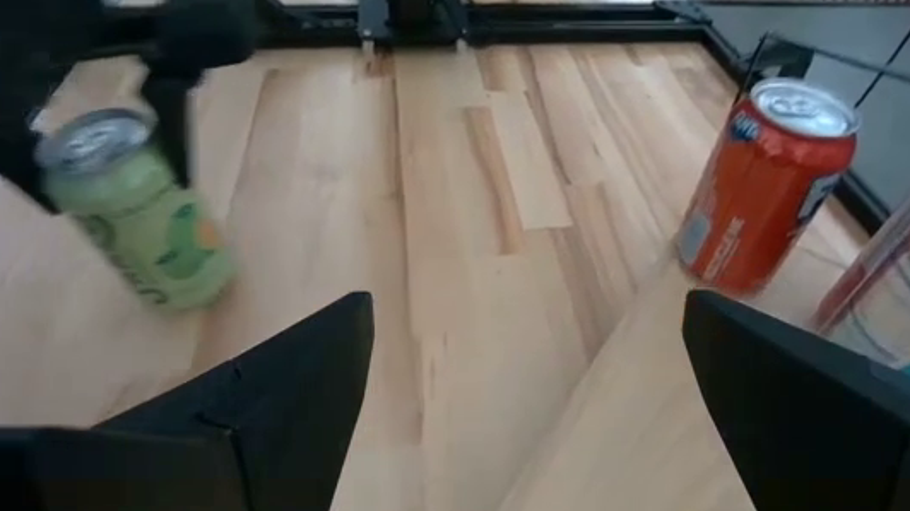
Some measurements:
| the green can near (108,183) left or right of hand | left |
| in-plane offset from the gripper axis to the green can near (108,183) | left by 8.0 inches, then down by 1.1 inches |
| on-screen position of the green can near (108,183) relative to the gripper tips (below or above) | above |
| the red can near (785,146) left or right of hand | right |
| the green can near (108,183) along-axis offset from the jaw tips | 6.8 inches |
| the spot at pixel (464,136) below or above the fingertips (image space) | above |
